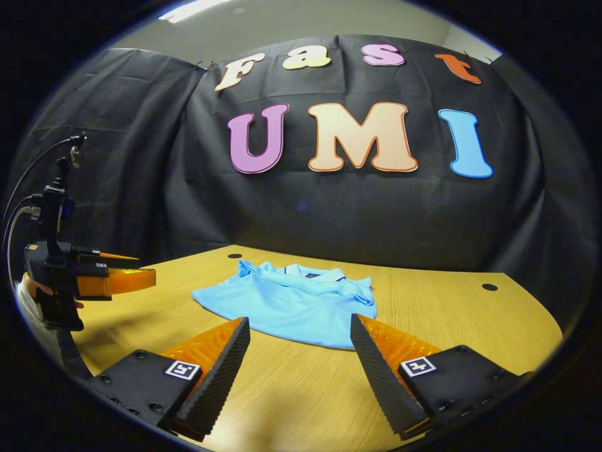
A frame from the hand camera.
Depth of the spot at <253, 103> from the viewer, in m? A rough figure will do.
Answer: The depth is 0.70 m.
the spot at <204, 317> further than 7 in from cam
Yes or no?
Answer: yes
